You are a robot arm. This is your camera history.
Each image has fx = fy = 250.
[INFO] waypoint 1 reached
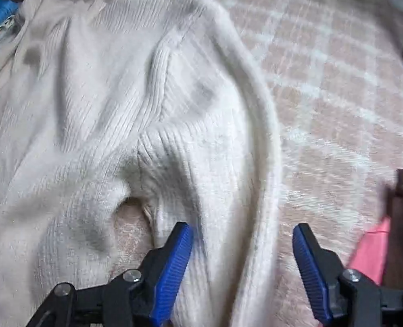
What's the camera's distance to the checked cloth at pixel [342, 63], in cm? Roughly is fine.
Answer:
From where the picture was taken, the checked cloth at pixel [342, 63] is about 16 centimeters away.
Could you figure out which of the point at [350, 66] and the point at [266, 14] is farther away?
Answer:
Of the point at [350, 66] and the point at [266, 14], the camera is farther from the point at [266, 14].
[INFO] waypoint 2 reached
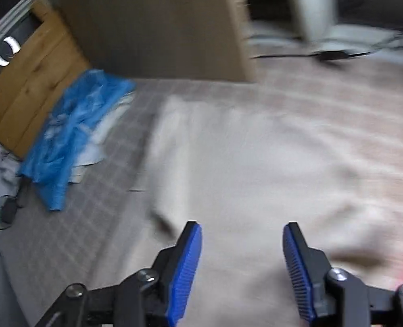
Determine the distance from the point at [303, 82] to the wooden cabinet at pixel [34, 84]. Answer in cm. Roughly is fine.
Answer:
The actual distance between the point at [303, 82] and the wooden cabinet at pixel [34, 84] is close to 70 centimeters.
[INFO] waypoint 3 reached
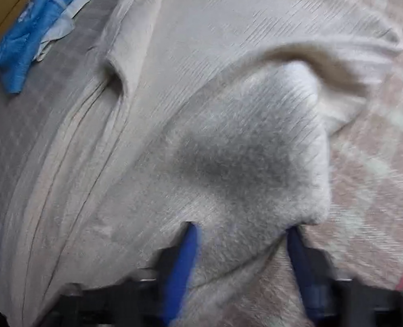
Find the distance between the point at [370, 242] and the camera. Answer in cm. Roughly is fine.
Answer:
The camera sees the point at [370, 242] at a depth of 14 centimeters.
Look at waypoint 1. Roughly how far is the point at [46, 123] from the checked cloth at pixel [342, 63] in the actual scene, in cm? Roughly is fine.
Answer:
The point at [46, 123] and the checked cloth at pixel [342, 63] sit about 25 centimeters from each other.
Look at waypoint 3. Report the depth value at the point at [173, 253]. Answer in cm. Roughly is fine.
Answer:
Along the camera's viewing axis, the point at [173, 253] is 10 centimeters out.
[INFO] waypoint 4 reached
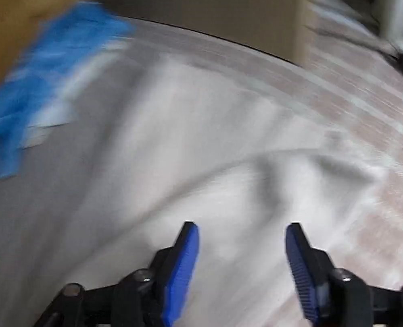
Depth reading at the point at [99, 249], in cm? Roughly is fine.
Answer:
The point at [99, 249] has a depth from the camera of 23 centimeters.
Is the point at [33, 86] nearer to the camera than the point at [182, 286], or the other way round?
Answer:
Comparing how far the point at [182, 286] and the point at [33, 86] are from the camera, the nearer is the point at [182, 286].
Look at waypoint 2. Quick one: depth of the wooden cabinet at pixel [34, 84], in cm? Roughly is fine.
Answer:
The distance from the camera to the wooden cabinet at pixel [34, 84] is 58 centimeters.
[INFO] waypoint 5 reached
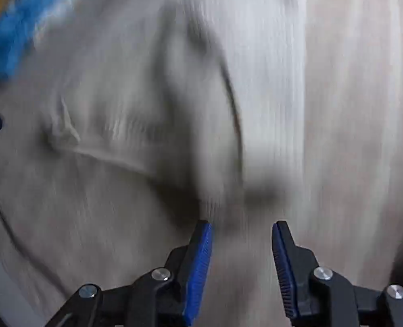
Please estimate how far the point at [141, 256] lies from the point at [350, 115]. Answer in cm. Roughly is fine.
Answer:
The straight-line distance between the point at [141, 256] and the point at [350, 115] is 18 centimeters.
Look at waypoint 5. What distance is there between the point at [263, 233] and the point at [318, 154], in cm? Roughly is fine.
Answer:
As the crow flies, the point at [263, 233] to the point at [318, 154] is 6 centimeters.
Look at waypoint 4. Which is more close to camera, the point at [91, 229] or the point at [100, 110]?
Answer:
Of the point at [91, 229] and the point at [100, 110], the shallower in depth is the point at [91, 229].
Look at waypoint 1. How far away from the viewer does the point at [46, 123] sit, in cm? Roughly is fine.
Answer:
The distance between the lens and the point at [46, 123] is 19 centimeters.
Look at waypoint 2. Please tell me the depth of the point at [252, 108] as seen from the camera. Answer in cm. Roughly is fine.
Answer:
The point at [252, 108] lies at roughly 39 centimeters from the camera.
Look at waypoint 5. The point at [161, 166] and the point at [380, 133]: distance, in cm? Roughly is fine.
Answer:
Straight-line distance, the point at [161, 166] to the point at [380, 133]: 16 centimeters.
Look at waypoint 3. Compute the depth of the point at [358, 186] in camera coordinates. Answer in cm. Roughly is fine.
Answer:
The range from the camera to the point at [358, 186] is 15 centimeters.
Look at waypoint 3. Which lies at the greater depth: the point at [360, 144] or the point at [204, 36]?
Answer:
Comparing the point at [204, 36] and the point at [360, 144], the more distant object is the point at [204, 36].
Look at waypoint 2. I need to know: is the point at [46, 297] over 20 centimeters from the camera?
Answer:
yes
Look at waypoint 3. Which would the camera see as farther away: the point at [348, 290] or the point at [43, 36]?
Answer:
Of the pair the point at [348, 290] and the point at [43, 36], the one farther out is the point at [43, 36].
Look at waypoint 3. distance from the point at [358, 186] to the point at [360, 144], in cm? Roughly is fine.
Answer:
The direct distance between the point at [358, 186] and the point at [360, 144] works out to 3 centimeters.
